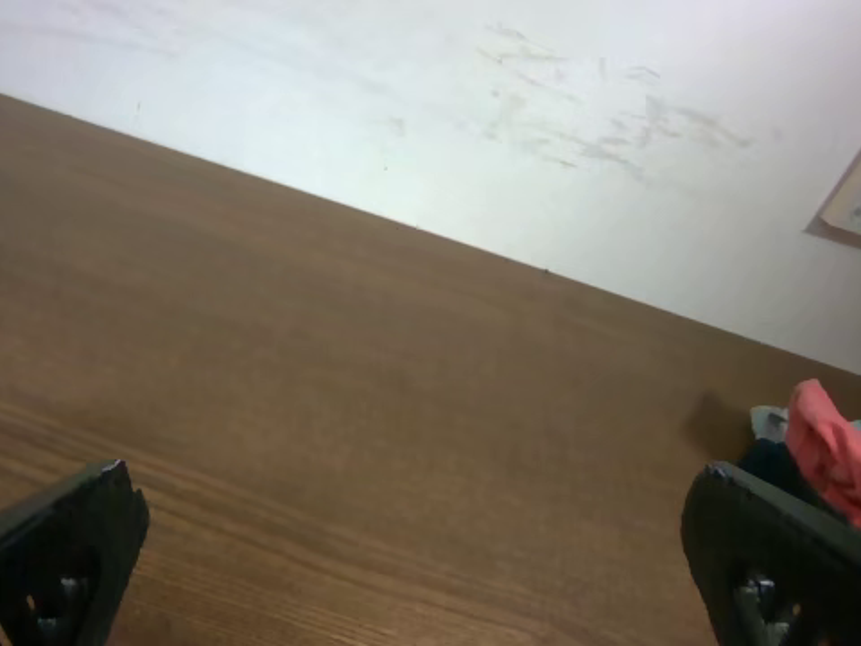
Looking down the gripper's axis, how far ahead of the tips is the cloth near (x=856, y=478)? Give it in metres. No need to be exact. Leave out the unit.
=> 0.19
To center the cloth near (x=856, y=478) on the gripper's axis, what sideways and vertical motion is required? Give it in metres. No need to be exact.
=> right by 0.26 / down by 0.15
